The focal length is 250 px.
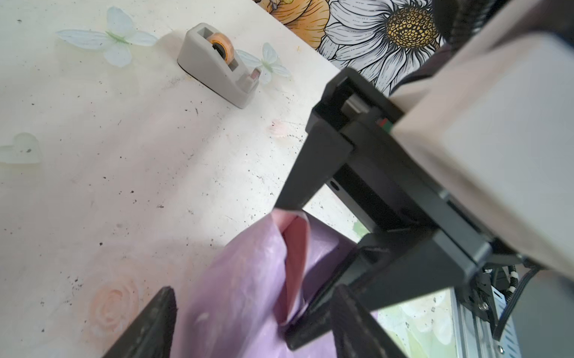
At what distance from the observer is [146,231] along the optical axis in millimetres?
231

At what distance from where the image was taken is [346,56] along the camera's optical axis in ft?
2.090

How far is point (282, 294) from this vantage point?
121 mm

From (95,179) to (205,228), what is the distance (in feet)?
0.381

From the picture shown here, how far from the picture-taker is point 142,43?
0.324 metres

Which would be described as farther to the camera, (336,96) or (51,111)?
(51,111)

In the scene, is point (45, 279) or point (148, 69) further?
point (148, 69)

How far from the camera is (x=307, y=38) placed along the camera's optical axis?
63.1 cm

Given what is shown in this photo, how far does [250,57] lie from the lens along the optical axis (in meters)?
0.436

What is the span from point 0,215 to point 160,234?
0.403 feet

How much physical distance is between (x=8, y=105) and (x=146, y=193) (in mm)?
155

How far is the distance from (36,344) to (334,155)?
234mm

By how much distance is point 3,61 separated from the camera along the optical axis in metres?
0.220

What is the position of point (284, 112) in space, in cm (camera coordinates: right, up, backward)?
(-0.6, 10.6, -41.7)

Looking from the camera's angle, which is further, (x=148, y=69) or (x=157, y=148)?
(x=148, y=69)

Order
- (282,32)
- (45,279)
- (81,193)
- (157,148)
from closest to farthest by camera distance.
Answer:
(45,279) < (81,193) < (157,148) < (282,32)

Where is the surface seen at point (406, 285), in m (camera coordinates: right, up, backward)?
(0.046, -0.039, -0.110)

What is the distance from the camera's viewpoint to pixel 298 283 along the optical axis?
0.410ft

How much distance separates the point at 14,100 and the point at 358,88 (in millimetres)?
318

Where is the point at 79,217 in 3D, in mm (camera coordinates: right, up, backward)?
(-185, -32, -206)

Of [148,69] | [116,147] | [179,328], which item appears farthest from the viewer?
[148,69]

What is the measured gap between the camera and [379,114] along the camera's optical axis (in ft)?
0.378

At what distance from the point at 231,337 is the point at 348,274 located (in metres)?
0.068
